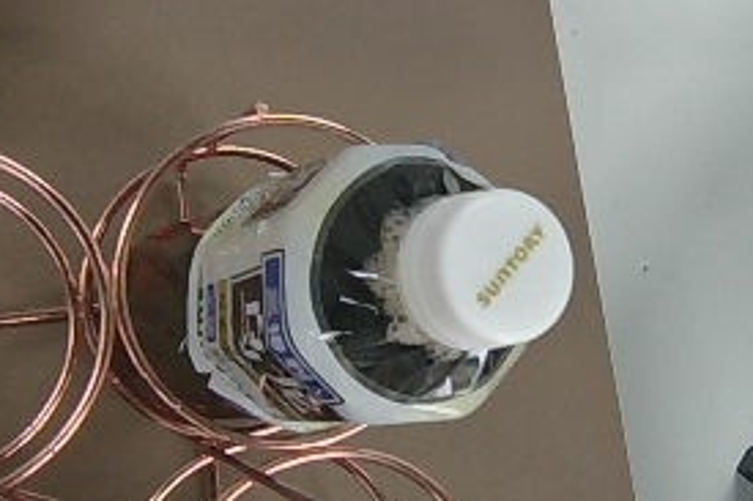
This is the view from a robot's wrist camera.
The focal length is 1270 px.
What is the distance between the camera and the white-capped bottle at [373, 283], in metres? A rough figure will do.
roughly 0.26 m
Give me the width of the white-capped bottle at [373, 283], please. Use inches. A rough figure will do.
roughly 2 in
